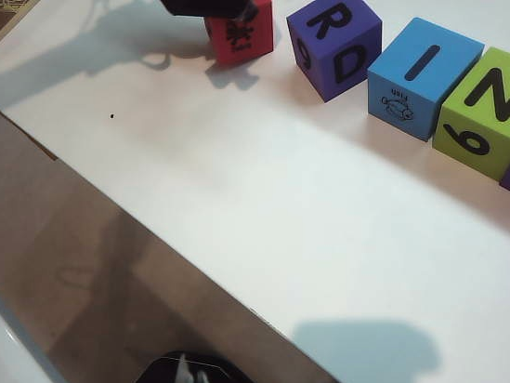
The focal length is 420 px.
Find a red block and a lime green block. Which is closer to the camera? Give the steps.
Red block: pixel (237, 41), depth ≈ 35.9 cm
Lime green block: pixel (480, 129), depth ≈ 25.0 cm
Depths: 25.0 < 35.9
Answer: lime green block
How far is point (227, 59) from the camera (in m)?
0.376
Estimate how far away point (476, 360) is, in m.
0.249
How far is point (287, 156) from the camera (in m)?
0.335
